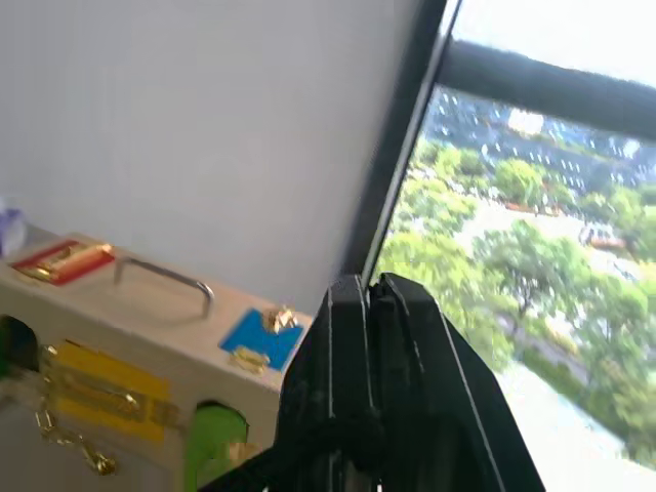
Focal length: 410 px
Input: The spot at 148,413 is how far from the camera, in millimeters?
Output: That's 357 mm.
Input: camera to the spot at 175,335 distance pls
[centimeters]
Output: Looks like 34.8 cm.
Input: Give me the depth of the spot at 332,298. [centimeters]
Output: That's 8.4 cm.
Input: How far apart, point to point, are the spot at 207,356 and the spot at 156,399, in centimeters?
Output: It comes to 6.5 cm.
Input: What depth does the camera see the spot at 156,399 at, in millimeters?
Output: It's 351 mm away.
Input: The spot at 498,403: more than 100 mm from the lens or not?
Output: No
